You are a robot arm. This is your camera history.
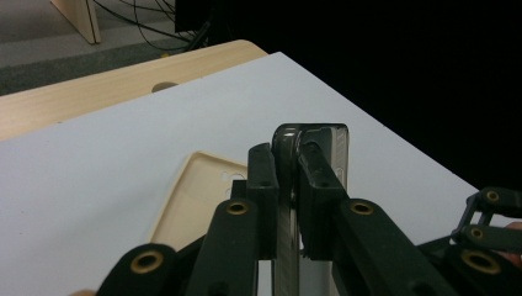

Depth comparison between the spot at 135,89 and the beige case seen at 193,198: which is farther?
The spot at 135,89
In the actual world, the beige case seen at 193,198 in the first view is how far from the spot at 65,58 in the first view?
Approximately 1.501 m
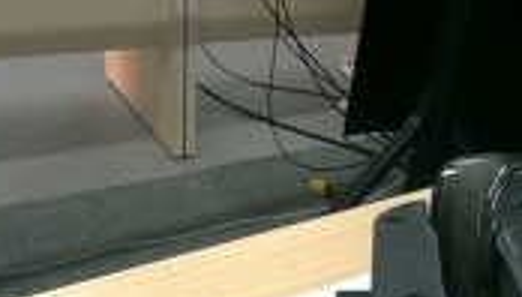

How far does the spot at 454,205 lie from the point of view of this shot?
Approximately 0.105 m
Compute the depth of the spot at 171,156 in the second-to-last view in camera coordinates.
Approximately 0.311 m
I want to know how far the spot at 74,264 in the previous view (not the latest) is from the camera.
Approximately 0.217 m
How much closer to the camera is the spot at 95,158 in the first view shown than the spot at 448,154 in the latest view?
1.259 m
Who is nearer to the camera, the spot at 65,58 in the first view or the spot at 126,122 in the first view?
The spot at 126,122 in the first view
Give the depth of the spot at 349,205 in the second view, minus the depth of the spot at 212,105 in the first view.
1.189 m
